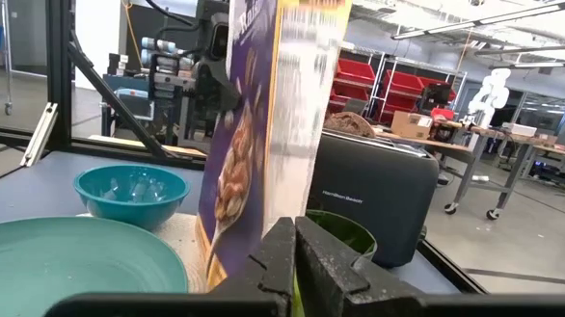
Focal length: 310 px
> Swinging the camera left or right would put the green plate located at x=30, y=261 farther from the centre of view. Which is it?
right
> Suppose the image is cut down the middle and the two halves trade places. Would the small teal bowl located at x=132, y=194 then sit in the right-hand half?
yes
